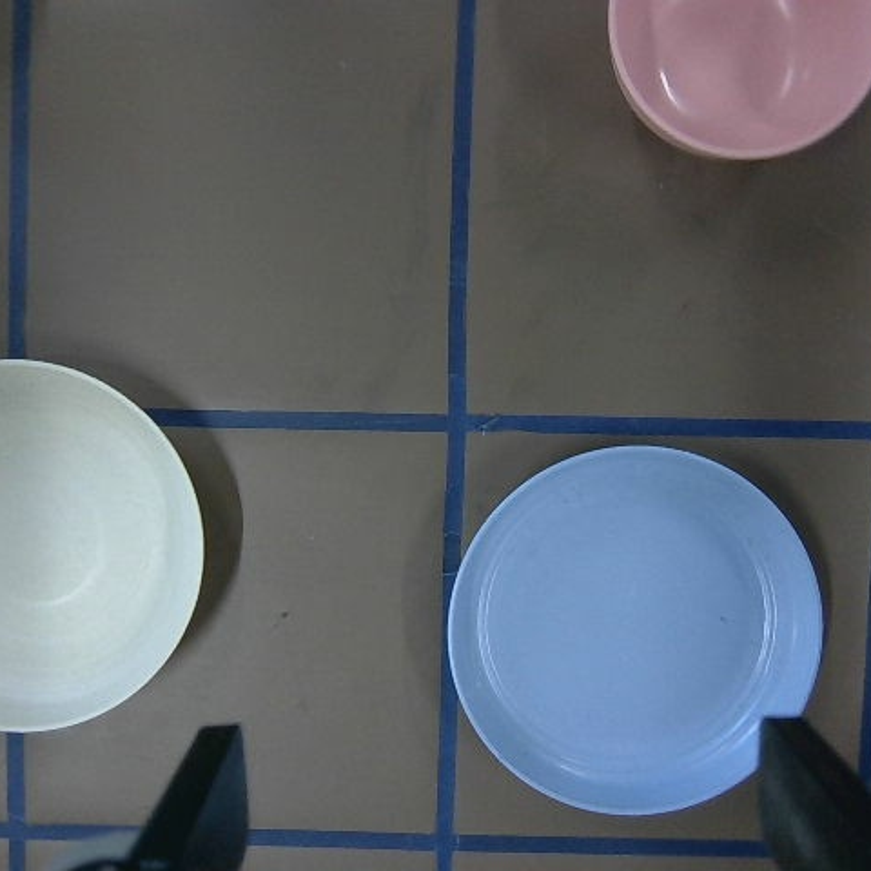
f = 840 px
You're looking through the wrist camera. How would you move to aim straight at the pink plate at (743, 80)?
Go 156 mm right and 217 mm up.

What is the projected distance from the fingertips to the pale blue plate at (637, 599) along the approach direction?
About 307 mm.

Which direction and how far sideways to align the fingertips with the pale blue plate at (637, 599)?
101 mm right, more or less.

Depth estimate for the pink plate at (743, 80), please.
About 460 mm.

